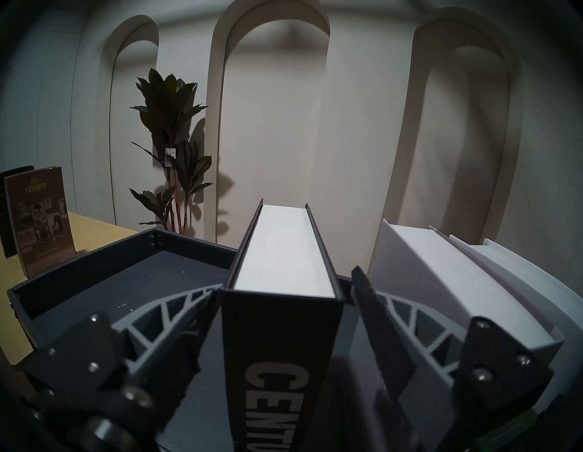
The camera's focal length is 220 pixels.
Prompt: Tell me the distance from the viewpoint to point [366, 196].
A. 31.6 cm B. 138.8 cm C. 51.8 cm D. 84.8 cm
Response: B

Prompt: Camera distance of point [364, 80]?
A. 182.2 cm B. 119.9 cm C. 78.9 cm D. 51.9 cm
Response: B

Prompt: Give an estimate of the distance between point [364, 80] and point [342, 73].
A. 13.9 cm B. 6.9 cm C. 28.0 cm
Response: A

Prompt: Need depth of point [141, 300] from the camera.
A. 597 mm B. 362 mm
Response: B

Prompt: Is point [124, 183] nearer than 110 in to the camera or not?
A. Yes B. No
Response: A

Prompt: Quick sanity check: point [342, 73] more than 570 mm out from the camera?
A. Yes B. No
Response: A

